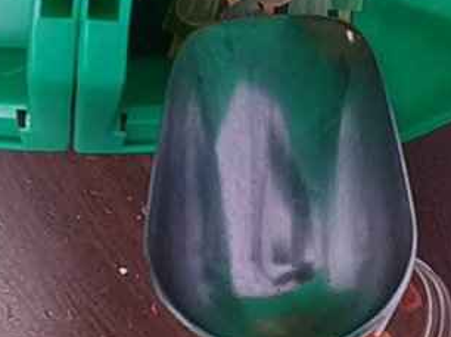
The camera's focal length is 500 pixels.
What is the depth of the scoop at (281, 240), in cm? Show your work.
Physical size: about 5.6 cm
Edges: (149, 264), (413, 218)
Size in pixels = sqrt((413 - 149)^2 + (264 - 218)^2) = 268 px
Depth = focal length * physical size / size in pixels = 500 * 5.6 / 268 = 10.4 cm
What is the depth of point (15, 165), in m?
0.168
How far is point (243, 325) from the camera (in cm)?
8.9
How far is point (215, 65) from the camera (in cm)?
11.6
